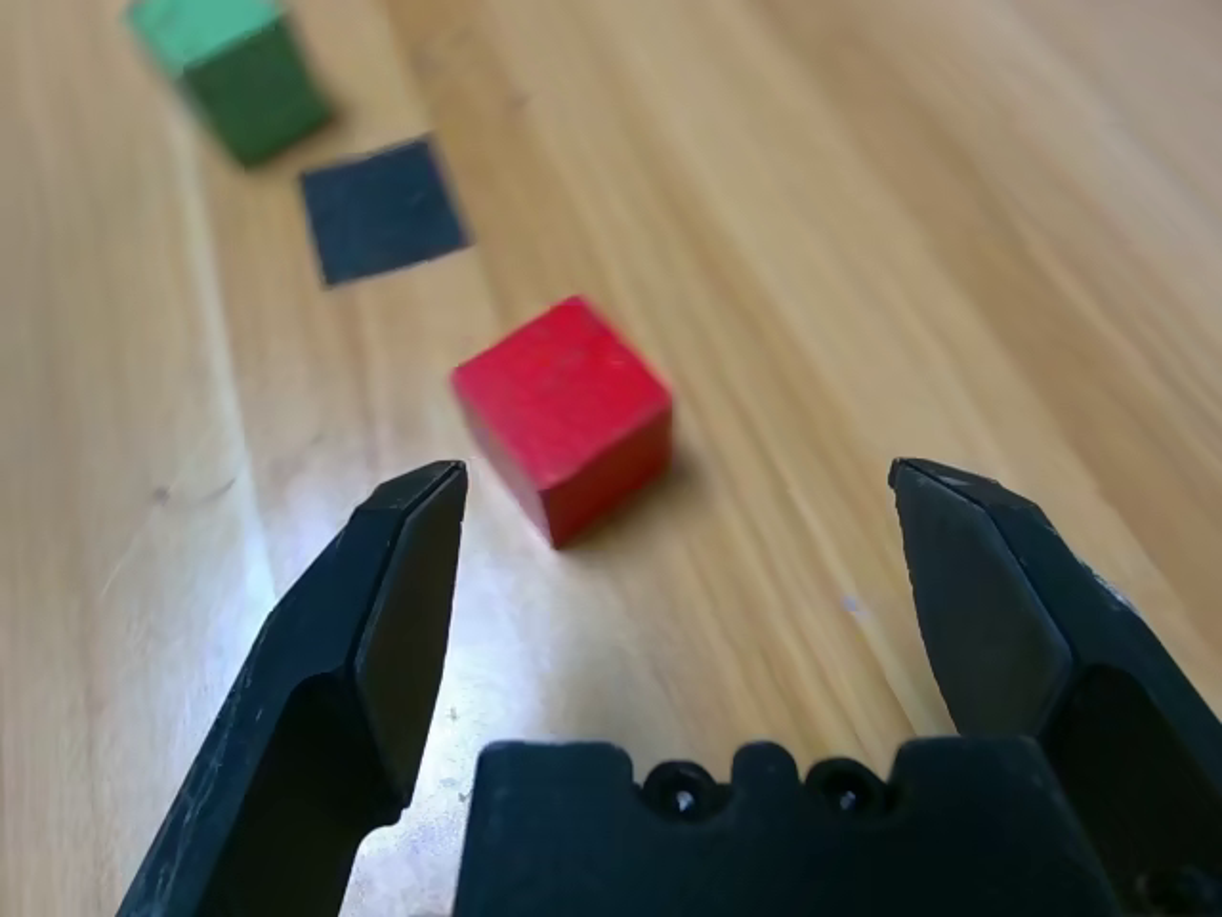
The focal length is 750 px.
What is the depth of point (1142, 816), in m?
0.072
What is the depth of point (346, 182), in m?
0.252
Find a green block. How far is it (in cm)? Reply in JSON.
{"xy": [233, 71], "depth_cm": 23.4}
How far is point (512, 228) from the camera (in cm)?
24.4
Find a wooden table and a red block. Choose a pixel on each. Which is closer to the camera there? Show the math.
Wooden table: at (919, 209), depth ≈ 24.7 cm
Red block: at (566, 417), depth ≈ 16.9 cm
Depths: 16.9 < 24.7
Closer to the camera: red block
